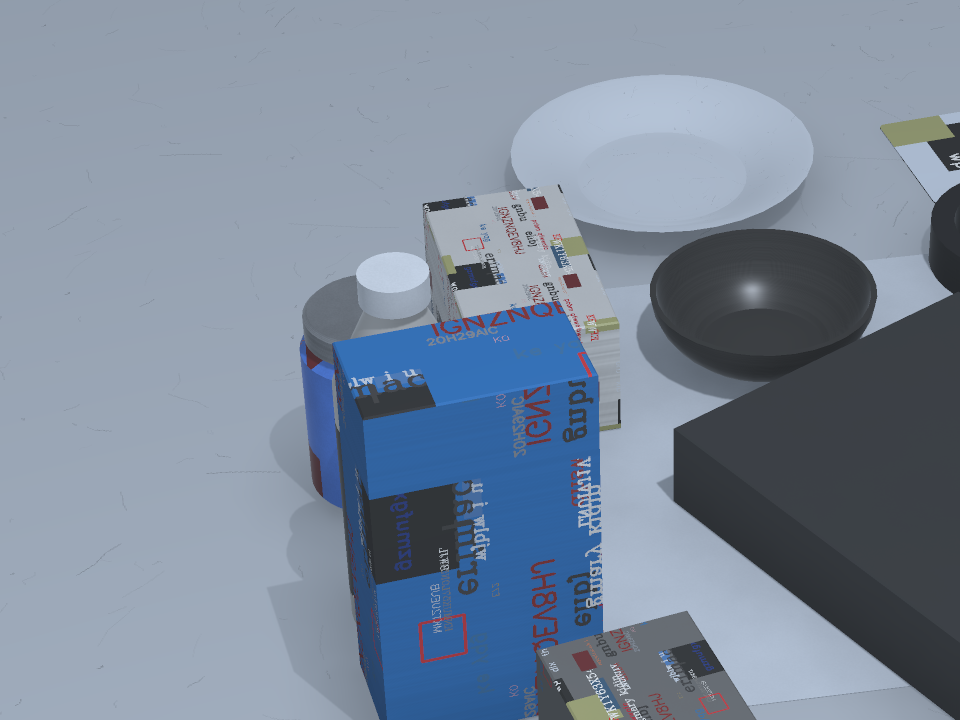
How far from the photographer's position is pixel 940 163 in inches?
59.94

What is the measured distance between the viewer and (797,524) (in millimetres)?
1209

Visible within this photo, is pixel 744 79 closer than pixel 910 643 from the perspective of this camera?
No

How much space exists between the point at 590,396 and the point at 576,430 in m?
0.016

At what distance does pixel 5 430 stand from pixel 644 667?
1.346 feet

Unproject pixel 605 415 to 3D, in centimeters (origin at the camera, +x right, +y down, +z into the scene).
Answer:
(6.0, 2.7, 133.2)

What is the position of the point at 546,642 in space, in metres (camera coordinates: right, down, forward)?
(0.028, 0.117, 1.154)

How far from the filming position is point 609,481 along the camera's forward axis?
130.6cm

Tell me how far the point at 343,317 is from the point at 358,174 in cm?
30.1

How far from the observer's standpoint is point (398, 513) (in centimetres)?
109.5

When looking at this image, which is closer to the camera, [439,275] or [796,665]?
[796,665]

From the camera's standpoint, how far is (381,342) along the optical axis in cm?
110.5

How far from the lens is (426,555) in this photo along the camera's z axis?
1111mm

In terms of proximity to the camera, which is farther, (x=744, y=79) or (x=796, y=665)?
(x=744, y=79)

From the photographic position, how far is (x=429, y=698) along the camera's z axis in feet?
3.788

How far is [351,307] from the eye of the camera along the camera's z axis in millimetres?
1256

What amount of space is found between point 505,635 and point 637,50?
582 mm
